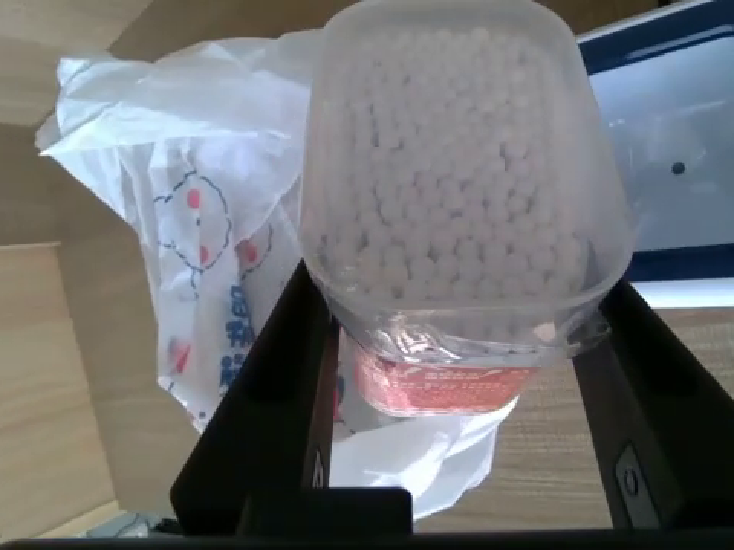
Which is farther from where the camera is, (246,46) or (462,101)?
(246,46)

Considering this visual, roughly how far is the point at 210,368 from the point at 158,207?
12.9 cm

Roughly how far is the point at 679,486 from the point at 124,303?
57.3 cm

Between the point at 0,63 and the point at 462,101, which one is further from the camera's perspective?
the point at 0,63

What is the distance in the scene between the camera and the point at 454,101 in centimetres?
9.6

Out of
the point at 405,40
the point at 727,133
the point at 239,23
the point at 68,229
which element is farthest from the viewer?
the point at 68,229

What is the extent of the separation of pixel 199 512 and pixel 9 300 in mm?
647

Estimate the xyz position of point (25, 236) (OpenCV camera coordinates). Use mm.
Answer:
(-393, -45, 601)

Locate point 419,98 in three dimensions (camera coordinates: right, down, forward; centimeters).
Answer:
(1.0, -3.5, 9.7)

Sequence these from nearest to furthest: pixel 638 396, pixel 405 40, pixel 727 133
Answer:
1. pixel 638 396
2. pixel 405 40
3. pixel 727 133

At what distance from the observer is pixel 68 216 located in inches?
23.97

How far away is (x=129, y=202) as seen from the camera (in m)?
0.370

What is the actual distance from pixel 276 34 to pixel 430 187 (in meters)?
0.329

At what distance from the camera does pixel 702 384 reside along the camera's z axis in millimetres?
76

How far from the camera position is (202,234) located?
0.390 metres

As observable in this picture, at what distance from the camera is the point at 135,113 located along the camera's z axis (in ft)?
0.856

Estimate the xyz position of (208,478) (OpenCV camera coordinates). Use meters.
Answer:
(-0.022, 0.028, 0.070)

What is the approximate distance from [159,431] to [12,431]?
6.68 inches

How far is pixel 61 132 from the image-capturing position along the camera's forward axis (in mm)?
278

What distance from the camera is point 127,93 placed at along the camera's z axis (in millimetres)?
256

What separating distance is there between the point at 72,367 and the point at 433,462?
0.560m

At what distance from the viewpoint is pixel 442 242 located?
84 millimetres

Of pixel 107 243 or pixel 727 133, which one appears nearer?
pixel 727 133
